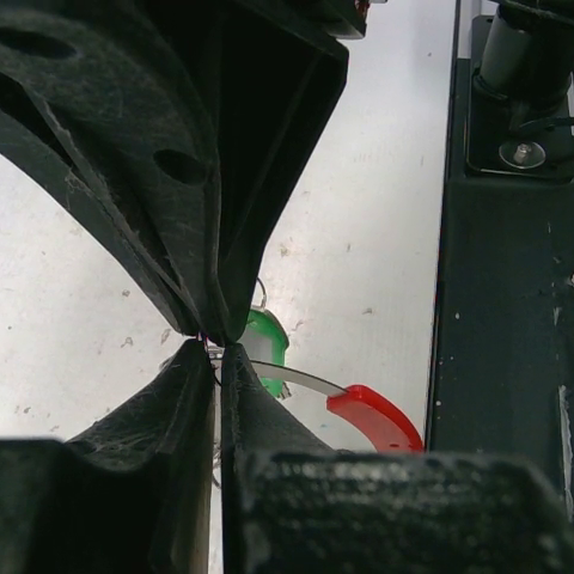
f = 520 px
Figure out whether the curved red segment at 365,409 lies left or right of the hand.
Right

